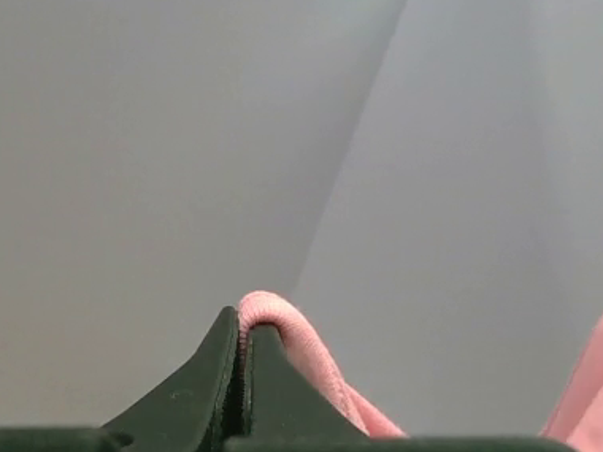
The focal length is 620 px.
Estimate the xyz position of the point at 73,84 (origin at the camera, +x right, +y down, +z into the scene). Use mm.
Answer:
(-265, -164, 715)

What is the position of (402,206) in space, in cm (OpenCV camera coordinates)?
(16.9, -3.1, 105.7)

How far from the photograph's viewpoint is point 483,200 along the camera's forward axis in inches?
38.11

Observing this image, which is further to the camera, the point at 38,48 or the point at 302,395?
the point at 38,48

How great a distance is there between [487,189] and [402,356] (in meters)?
0.301

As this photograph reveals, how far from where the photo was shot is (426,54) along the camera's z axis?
1063 millimetres

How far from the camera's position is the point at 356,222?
111.2 cm

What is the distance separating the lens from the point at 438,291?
996mm

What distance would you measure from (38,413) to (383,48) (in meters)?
0.788

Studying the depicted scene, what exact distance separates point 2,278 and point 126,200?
185 millimetres

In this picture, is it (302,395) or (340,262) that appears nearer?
(302,395)

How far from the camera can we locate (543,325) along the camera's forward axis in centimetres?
88.9

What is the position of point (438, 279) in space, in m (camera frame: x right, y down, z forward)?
(0.218, 0.087, 0.999)

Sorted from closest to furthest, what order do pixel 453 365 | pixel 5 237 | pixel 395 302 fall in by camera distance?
pixel 5 237 → pixel 453 365 → pixel 395 302

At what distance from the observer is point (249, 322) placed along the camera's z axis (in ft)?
0.434

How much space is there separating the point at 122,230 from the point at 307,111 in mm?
343

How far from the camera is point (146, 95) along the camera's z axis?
785 millimetres

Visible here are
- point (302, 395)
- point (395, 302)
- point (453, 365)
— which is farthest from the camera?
point (395, 302)

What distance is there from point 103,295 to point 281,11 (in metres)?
0.471

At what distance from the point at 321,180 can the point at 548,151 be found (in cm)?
36.1

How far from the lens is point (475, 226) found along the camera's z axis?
971mm

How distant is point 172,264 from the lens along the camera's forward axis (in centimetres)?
93.3

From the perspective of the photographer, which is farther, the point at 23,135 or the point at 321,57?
the point at 321,57
